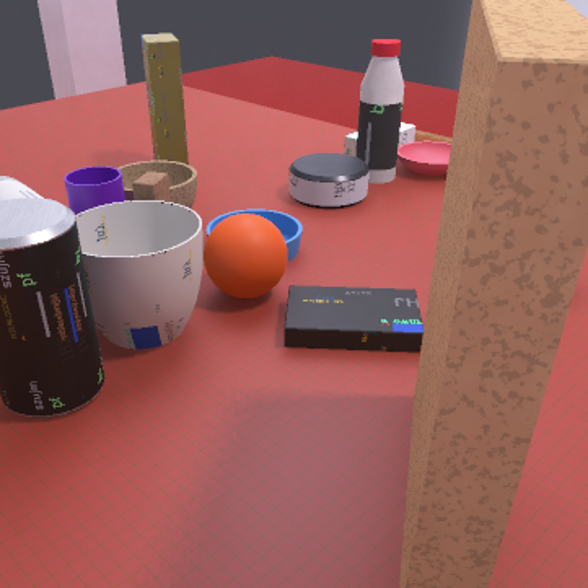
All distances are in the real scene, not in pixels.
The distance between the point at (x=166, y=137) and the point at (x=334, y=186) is 211 mm.
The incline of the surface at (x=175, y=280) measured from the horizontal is 85°.
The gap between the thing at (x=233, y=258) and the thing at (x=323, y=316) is 9 mm.
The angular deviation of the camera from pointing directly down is 60°.
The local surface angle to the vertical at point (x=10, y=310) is 0°.
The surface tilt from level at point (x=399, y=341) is 88°.
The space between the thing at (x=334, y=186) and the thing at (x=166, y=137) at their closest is 129 mm.
